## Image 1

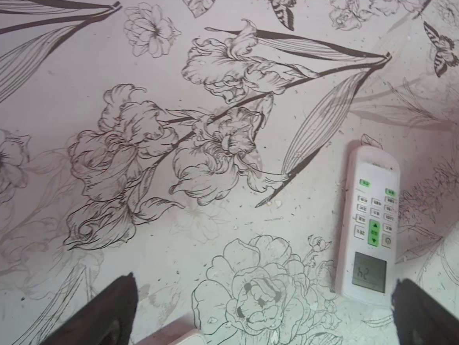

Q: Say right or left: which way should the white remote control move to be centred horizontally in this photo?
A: left
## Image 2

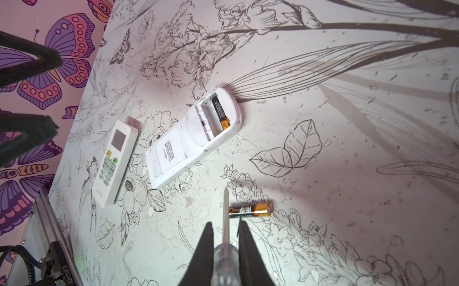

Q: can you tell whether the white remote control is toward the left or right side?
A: left
